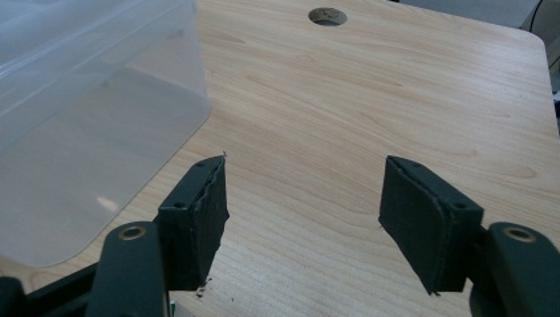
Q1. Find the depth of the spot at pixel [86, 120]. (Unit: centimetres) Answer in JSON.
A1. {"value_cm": 14.5}

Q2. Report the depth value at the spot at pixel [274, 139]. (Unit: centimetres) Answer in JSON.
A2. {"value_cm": 23.6}

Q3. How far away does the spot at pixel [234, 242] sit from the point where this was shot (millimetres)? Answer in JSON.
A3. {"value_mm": 182}

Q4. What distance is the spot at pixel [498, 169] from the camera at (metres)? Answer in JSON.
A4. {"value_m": 0.222}

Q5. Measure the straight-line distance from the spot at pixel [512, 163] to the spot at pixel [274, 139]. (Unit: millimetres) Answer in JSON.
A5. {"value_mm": 189}

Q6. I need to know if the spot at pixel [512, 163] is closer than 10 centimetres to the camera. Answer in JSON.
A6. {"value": false}

